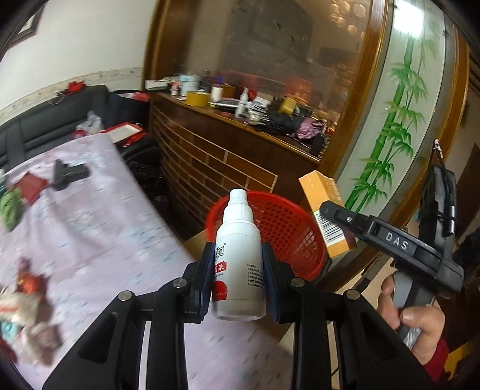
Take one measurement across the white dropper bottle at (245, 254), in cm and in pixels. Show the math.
Physical size: about 2.7 cm
Edges: (215, 255), (262, 254)
Apparent size = sqrt((262 - 215)^2 + (255 - 254)^2) = 47 px
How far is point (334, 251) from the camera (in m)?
0.136
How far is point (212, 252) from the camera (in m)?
0.106
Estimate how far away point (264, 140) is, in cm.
53.2
